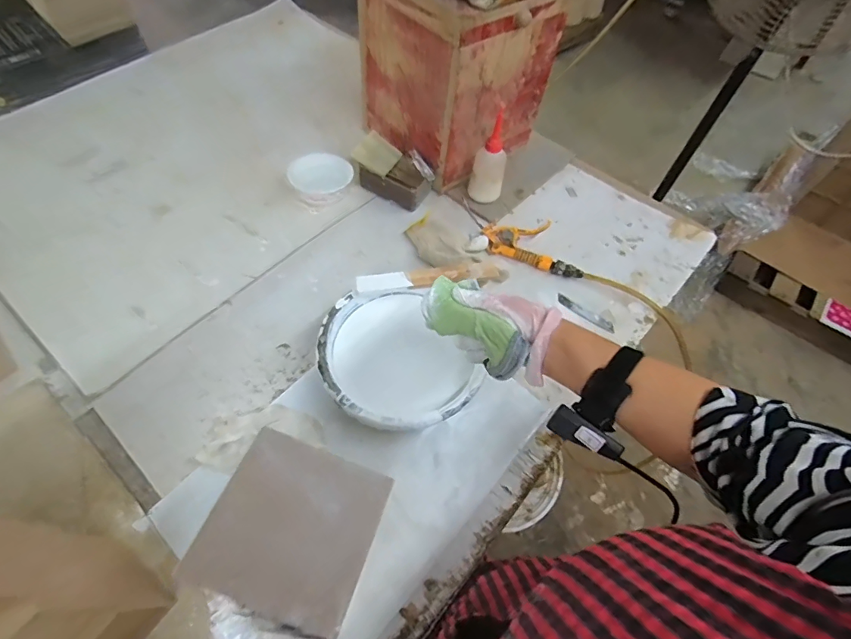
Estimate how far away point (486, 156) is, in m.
0.770
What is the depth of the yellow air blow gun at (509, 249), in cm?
79.2
